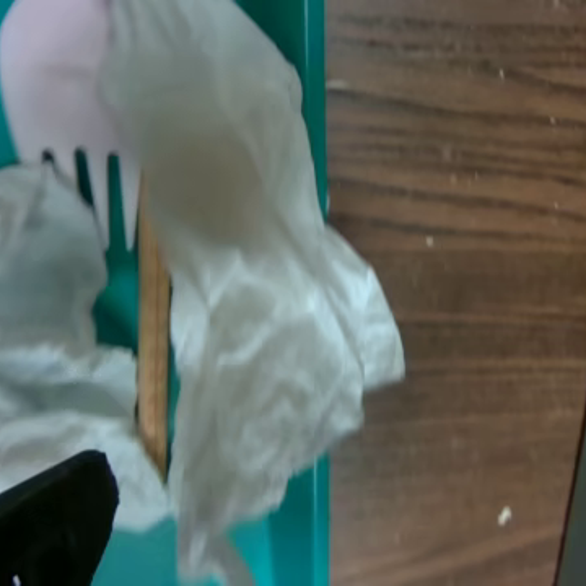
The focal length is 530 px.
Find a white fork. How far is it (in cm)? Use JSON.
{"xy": [54, 82], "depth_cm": 10.4}
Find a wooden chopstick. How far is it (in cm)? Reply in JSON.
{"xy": [150, 344], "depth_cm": 13.1}
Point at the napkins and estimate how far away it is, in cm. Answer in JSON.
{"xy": [254, 277], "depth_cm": 10.8}
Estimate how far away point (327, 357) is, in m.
0.113
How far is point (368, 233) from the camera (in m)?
0.146
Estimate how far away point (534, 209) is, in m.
0.157
